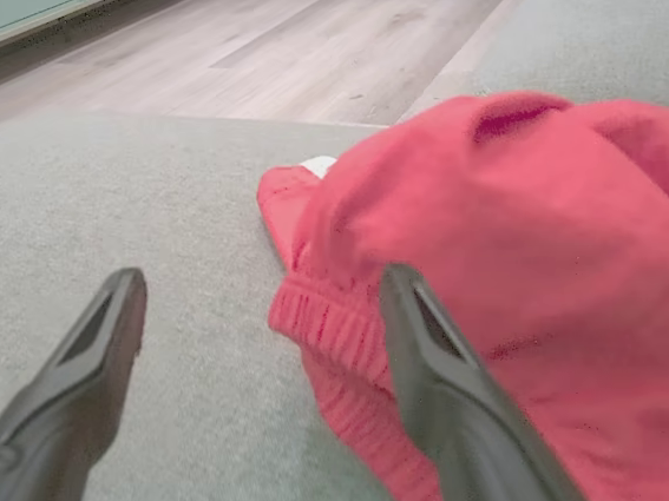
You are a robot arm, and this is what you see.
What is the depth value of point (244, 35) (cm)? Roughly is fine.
202 cm
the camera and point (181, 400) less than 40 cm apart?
yes
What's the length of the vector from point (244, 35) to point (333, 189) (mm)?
2038 mm
